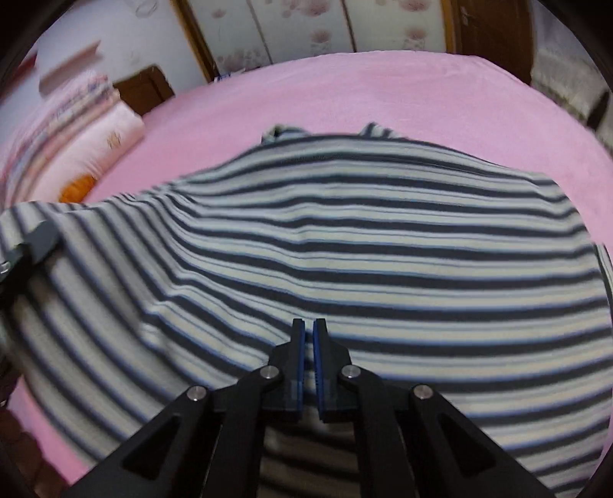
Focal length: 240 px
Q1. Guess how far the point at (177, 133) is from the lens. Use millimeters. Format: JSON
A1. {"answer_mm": 489}

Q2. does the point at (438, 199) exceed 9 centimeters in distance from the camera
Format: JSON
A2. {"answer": true}

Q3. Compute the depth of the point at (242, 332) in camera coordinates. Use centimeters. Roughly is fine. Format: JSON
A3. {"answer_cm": 12}

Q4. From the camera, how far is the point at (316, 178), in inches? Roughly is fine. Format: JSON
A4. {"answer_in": 7}

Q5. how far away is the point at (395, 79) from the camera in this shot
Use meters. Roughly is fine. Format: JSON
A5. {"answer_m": 0.36}

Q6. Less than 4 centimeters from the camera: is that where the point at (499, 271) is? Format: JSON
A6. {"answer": false}

